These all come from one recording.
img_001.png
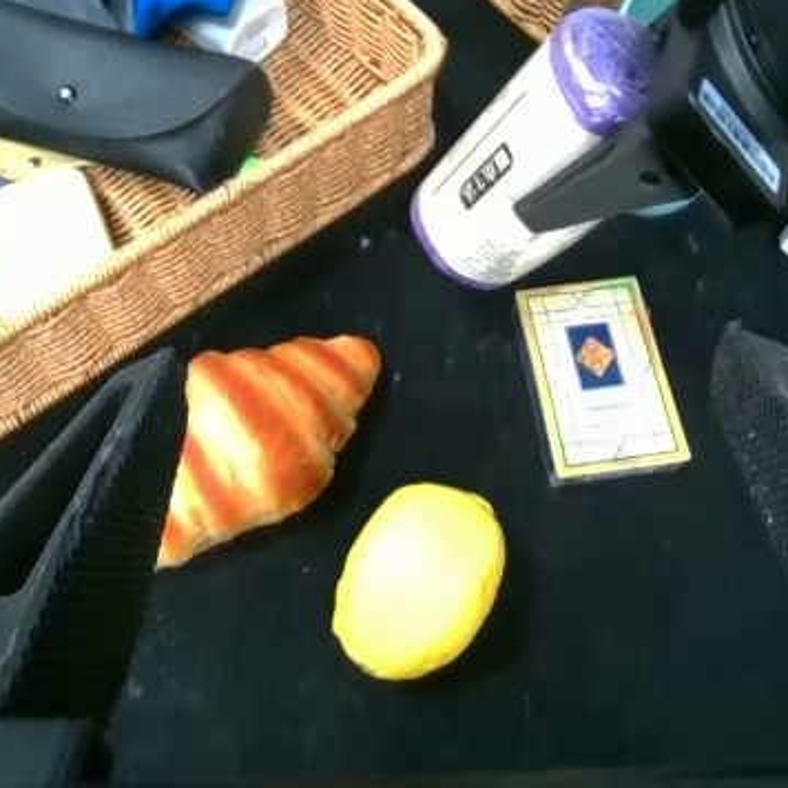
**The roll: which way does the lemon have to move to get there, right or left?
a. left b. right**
b.

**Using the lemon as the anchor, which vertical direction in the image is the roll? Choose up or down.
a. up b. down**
a.

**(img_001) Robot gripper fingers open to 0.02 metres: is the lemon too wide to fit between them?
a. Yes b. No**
a.

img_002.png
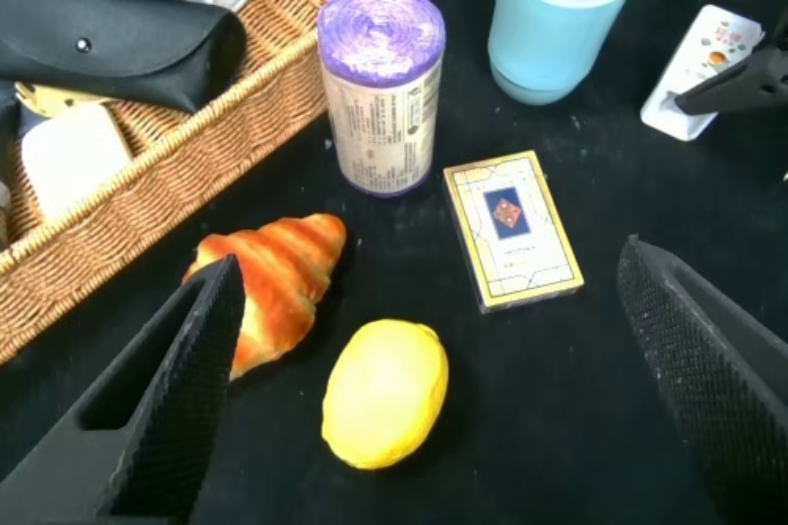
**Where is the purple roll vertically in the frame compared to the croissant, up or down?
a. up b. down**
a.

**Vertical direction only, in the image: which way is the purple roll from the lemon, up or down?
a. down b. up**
b.

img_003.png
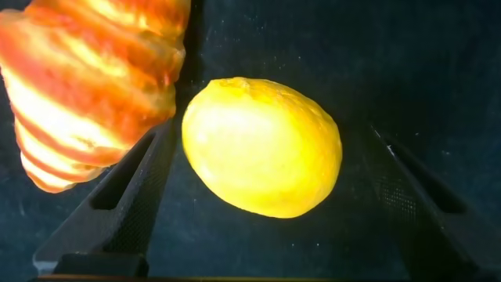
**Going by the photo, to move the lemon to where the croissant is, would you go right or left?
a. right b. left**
b.

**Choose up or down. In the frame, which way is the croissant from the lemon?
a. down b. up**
b.

